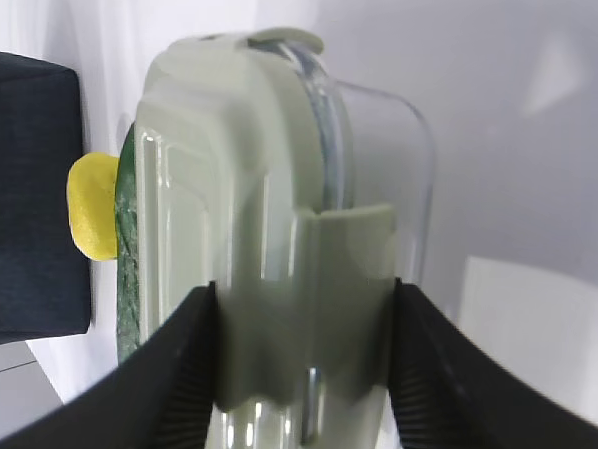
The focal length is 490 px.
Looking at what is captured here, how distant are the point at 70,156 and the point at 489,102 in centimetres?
36.0

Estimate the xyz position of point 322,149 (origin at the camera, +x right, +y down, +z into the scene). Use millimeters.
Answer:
(5, -15, 97)

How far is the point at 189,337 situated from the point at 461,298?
3.56 inches

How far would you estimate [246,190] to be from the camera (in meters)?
0.10

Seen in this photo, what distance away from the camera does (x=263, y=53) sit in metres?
0.11

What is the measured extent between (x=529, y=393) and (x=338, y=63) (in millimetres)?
130

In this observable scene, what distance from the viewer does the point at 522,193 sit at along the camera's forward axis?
0.13 meters

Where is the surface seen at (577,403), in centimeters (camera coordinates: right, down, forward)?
(7.1, 4.6, 12.7)

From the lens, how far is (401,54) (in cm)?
15.1

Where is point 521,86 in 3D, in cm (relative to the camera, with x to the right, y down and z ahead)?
(5.7, -3.5, 12.4)

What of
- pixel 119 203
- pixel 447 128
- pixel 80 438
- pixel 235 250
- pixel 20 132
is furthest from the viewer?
pixel 20 132

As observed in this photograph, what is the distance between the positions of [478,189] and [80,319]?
0.41 metres

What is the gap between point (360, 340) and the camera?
102 millimetres

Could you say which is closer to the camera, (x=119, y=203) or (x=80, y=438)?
(x=80, y=438)

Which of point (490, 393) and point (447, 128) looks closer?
point (490, 393)

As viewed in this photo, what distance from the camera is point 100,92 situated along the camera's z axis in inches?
14.44

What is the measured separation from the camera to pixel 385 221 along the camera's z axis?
0.322ft

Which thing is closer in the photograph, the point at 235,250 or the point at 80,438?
the point at 80,438

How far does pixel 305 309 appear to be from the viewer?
9.7 cm

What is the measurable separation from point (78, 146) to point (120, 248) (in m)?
0.19

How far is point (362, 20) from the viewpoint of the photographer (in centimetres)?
16.1

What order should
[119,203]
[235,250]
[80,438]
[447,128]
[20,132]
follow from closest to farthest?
1. [80,438]
2. [235,250]
3. [447,128]
4. [119,203]
5. [20,132]

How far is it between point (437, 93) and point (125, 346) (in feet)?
0.69
